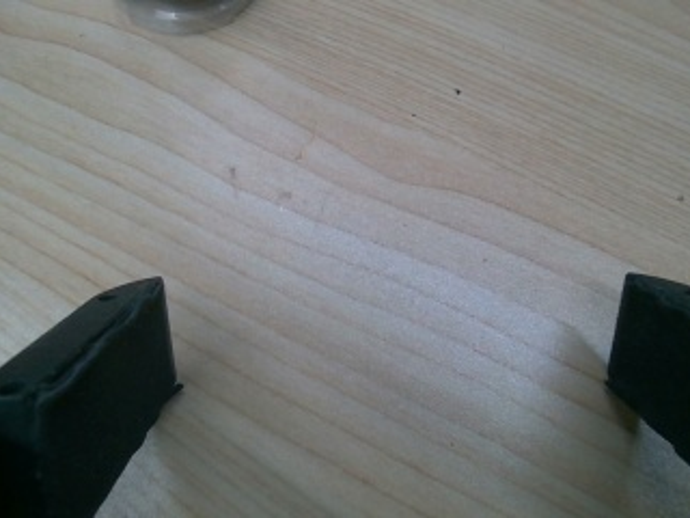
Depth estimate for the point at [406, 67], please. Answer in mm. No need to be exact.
It's roughly 139 mm from the lens.
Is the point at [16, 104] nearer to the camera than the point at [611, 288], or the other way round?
The point at [611, 288] is nearer the lens.
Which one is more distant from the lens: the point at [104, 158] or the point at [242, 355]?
Looks like the point at [104, 158].
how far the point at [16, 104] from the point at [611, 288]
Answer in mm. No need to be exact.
They're about 164 mm apart.
